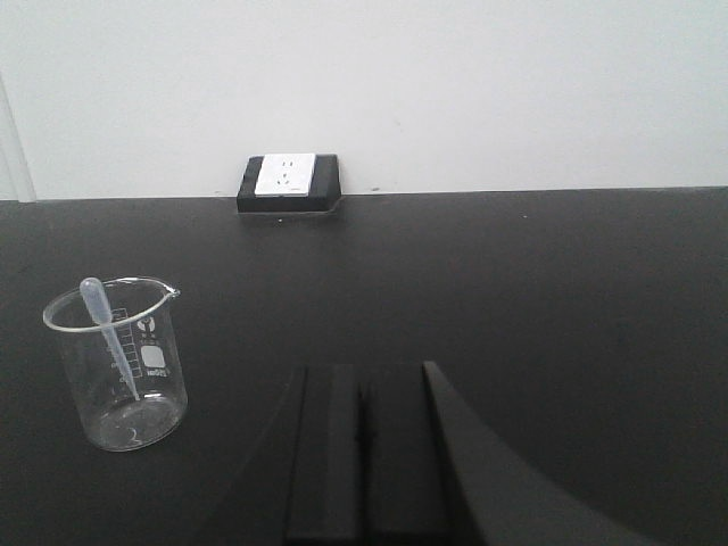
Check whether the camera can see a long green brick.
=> no
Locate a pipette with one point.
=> (107, 334)
